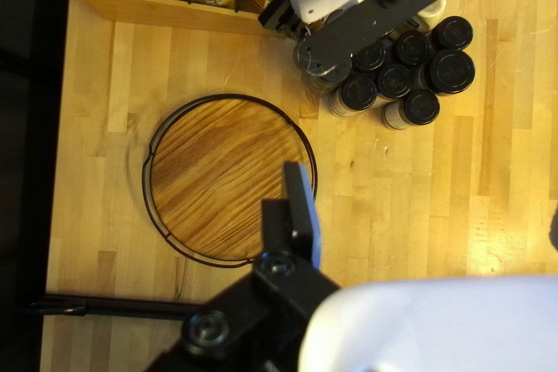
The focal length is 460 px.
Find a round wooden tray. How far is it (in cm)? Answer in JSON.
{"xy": [223, 144], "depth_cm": 64.8}
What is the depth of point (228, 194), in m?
0.646
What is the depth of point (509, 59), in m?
0.668
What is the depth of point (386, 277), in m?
0.666
